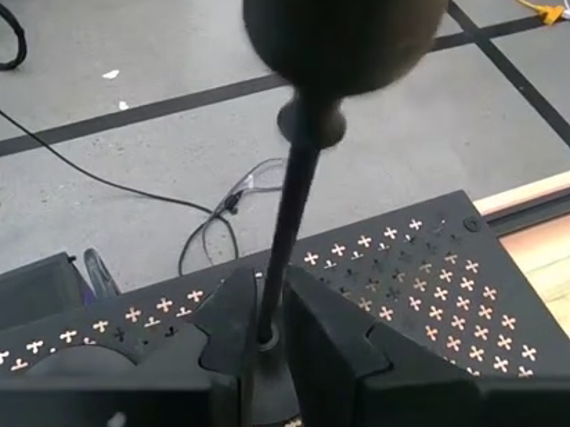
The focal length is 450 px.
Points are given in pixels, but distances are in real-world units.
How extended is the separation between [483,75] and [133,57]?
1.359 metres

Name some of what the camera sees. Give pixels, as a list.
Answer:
- black candle holder (285, 235)

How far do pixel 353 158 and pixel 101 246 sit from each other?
0.862 metres

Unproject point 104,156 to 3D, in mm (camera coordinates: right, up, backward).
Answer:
(-598, 188, -1420)

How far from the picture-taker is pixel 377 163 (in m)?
1.542

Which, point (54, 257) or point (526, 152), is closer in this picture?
point (54, 257)

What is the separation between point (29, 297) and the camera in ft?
2.006

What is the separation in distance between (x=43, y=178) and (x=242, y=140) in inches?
26.19

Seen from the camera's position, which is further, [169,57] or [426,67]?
[426,67]

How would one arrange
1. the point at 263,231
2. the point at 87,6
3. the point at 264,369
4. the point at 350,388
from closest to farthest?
the point at 350,388 < the point at 264,369 < the point at 263,231 < the point at 87,6

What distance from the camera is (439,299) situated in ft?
0.782

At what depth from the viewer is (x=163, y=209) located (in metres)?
1.352

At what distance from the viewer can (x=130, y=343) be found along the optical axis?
0.662 feet

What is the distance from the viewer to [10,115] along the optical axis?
146.5 cm

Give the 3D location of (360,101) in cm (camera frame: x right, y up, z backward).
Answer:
(27.0, 41.1, -168.2)

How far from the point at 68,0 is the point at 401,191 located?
1.572 meters

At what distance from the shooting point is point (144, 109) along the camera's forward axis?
154.2 centimetres

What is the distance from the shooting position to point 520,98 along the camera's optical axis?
1783mm
